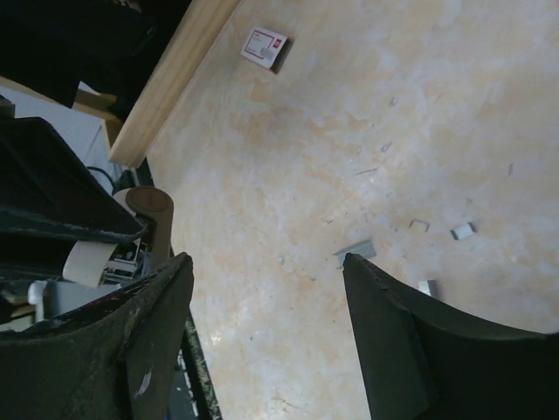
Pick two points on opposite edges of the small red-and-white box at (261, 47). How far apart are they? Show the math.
Actual size ≈ 3.8 cm
Edges: (255, 62), (270, 31)
Size in the image = √((270 − 255)² + (62 − 31)²) = 34 px
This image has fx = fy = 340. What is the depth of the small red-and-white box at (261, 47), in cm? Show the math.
Depth = focal length × actual size / size in the image = 340 × 3.8 / 34 = 38.0 cm
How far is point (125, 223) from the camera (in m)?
0.160
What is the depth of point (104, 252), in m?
0.152
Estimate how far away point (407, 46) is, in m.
0.280
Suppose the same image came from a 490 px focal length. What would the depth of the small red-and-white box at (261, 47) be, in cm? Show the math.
Depth = focal length × actual size / size in the image = 490 × 3.8 / 34 = 54.8 cm
